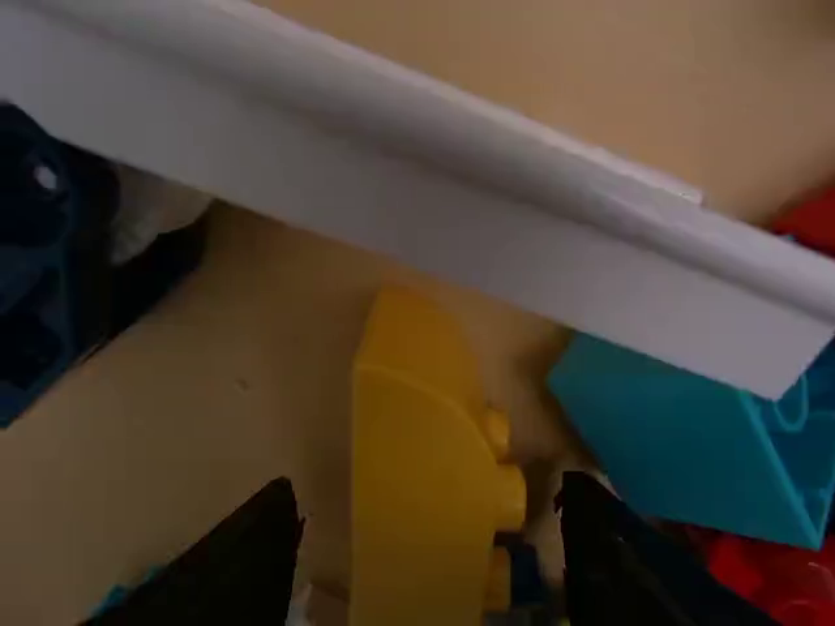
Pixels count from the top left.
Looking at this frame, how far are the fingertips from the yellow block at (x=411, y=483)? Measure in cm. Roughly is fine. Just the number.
3
